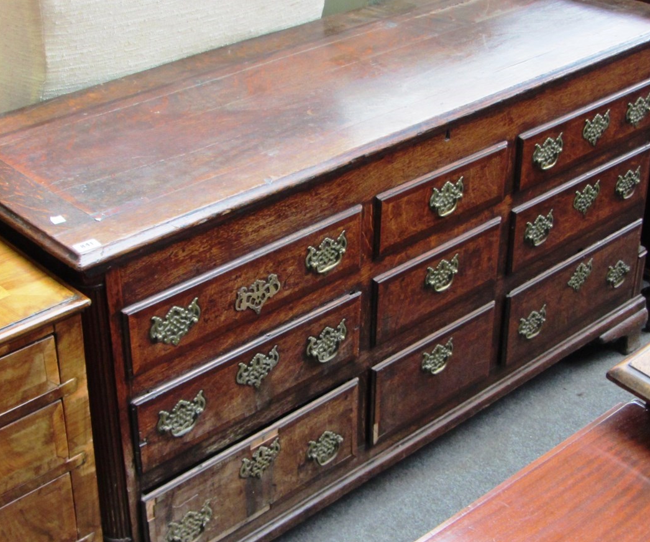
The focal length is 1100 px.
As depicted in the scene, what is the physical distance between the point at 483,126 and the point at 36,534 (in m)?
1.14

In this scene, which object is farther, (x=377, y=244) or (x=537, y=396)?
(x=537, y=396)

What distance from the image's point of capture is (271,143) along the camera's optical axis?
1.94 metres

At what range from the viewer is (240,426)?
1997mm

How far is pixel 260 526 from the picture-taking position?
2139 millimetres

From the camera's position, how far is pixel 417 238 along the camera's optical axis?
2.17m

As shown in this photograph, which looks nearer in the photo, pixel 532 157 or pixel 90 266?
pixel 90 266

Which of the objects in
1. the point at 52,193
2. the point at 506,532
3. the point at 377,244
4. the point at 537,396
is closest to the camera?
the point at 506,532

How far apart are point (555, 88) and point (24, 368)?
1.28 metres

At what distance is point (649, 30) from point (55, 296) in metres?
1.54

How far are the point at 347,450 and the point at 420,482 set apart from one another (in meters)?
0.28

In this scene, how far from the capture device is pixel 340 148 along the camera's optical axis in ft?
6.33

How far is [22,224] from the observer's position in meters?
1.67

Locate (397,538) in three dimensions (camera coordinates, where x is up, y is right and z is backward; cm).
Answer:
(-56, 15, -231)

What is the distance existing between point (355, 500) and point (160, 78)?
3.26ft

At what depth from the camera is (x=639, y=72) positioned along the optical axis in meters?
2.52

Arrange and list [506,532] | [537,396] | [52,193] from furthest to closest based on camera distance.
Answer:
[537,396]
[52,193]
[506,532]

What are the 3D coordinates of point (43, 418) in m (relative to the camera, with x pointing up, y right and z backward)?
(-0.22, -0.43, -1.66)

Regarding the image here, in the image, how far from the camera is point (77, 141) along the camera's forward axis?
75.3 inches

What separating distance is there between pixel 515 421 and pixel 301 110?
3.41 feet

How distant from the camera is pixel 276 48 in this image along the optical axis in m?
2.32

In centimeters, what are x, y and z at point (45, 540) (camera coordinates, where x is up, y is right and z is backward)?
(-44, -45, -176)

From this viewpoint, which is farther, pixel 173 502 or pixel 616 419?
pixel 173 502
